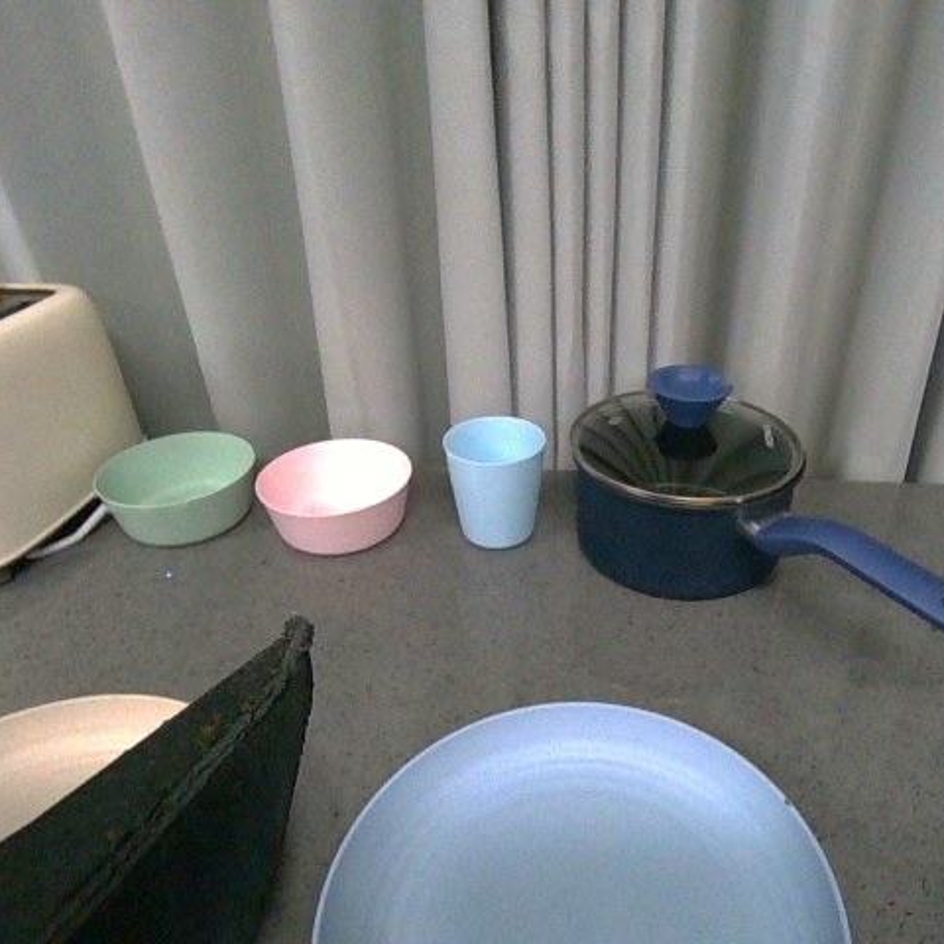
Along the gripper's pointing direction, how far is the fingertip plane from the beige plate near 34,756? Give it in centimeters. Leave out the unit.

20.1

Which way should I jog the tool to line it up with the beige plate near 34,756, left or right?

left

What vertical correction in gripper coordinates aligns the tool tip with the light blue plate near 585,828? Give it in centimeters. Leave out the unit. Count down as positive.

27.6

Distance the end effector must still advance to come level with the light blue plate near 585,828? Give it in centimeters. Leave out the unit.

17.5

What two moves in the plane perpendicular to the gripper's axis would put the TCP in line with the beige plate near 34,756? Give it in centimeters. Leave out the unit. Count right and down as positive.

[-28.5, 25.7]

